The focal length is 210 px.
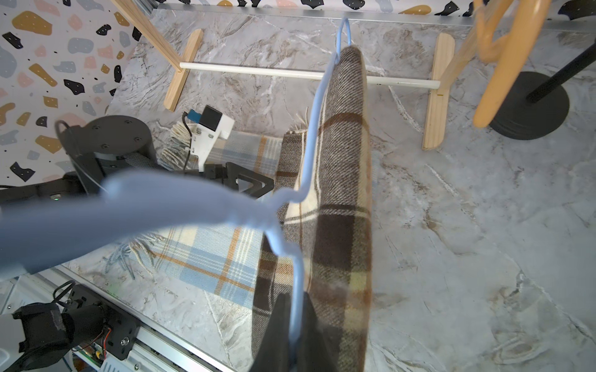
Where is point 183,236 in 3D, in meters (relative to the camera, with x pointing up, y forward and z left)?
(-0.100, 0.429, 0.227)

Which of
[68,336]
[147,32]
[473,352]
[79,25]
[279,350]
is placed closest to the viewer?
[279,350]

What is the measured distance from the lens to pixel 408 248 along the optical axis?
349 mm

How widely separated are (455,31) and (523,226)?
0.354 metres

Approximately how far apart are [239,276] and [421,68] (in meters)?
0.512

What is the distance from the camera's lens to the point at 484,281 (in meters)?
0.317

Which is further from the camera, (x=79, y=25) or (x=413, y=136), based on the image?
(x=79, y=25)

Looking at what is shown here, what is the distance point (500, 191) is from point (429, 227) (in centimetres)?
12.1

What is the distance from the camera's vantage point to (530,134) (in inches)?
13.03

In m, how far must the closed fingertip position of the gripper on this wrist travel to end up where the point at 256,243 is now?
0.313

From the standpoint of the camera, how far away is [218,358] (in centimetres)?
38.0

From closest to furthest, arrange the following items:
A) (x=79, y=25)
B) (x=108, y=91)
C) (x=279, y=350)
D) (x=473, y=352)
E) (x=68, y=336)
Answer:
(x=279, y=350) → (x=473, y=352) → (x=68, y=336) → (x=79, y=25) → (x=108, y=91)

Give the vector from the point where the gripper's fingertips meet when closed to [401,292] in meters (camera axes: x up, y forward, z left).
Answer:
(-0.113, 0.243, -0.174)

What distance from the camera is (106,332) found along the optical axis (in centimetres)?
42.5

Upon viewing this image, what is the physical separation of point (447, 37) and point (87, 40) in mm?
865

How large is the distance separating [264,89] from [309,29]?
0.553 ft

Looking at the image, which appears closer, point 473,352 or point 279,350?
point 279,350

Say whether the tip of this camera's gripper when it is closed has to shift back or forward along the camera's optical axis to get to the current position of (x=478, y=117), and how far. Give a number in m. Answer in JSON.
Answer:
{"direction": "forward", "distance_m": 0.039}

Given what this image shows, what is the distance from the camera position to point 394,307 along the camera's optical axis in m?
0.337

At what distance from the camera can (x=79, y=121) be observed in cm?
58.1

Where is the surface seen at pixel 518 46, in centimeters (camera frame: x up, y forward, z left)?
(6.4, 10.3, -11.1)

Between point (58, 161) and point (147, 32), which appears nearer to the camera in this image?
point (147, 32)

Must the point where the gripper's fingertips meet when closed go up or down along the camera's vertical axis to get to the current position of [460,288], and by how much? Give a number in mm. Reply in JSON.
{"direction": "down", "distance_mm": 99}

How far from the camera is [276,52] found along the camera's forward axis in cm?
49.5

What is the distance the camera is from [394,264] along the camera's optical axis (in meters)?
0.349

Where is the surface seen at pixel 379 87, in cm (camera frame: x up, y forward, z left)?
(18.1, 41.8, -17.3)

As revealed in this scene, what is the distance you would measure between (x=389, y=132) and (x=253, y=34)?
40.3cm
